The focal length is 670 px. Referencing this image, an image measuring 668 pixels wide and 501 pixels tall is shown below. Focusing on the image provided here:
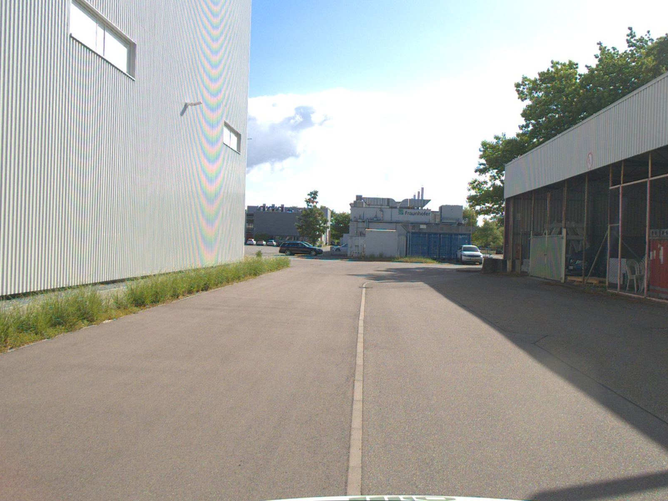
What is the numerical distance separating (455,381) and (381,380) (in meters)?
0.85

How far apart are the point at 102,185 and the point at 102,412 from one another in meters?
12.6

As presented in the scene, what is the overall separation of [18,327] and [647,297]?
51.5ft

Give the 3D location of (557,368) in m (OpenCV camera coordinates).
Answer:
(2.77, 1.40, 8.23)

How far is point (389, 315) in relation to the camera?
48.1 feet

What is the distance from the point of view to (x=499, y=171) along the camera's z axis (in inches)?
1754

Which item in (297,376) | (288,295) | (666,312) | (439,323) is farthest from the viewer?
(288,295)

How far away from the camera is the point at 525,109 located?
45007 millimetres

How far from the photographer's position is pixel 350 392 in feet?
23.3

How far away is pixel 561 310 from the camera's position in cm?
1530

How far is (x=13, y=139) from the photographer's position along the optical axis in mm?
13195

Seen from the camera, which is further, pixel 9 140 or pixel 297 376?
pixel 9 140

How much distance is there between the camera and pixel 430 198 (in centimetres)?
7169

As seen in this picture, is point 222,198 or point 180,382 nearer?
point 180,382

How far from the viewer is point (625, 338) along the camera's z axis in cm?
1070

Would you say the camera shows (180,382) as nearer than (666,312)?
Yes

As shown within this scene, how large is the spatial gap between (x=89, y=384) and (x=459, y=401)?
374 centimetres

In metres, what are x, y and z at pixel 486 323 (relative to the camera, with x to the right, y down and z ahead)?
(2.88, 1.33, 12.66)

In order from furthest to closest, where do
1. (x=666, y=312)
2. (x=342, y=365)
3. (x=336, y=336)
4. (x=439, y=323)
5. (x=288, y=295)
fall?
(x=288, y=295) → (x=666, y=312) → (x=439, y=323) → (x=336, y=336) → (x=342, y=365)

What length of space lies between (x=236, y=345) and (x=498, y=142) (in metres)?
41.0

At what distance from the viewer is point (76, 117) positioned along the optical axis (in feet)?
52.2

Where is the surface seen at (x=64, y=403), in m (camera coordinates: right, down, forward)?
(-2.39, 1.29, 6.13)

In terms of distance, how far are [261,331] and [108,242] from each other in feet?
27.4
